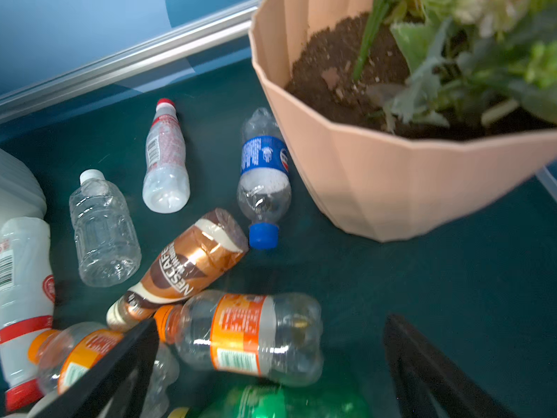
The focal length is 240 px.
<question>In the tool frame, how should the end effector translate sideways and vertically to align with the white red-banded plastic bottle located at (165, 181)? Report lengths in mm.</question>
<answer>111 mm to the left and 24 mm down</answer>
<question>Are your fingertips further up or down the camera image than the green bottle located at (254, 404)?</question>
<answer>up</answer>
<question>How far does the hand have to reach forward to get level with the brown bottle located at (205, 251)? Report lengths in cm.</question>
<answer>12 cm</answer>
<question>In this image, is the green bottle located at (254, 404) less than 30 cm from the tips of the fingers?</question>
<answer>yes</answer>
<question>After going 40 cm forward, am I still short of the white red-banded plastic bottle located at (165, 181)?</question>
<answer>no</answer>
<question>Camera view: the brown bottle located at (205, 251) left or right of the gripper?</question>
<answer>left</answer>
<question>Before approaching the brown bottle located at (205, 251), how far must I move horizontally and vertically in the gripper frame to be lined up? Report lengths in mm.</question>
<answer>51 mm to the left and 58 mm down</answer>
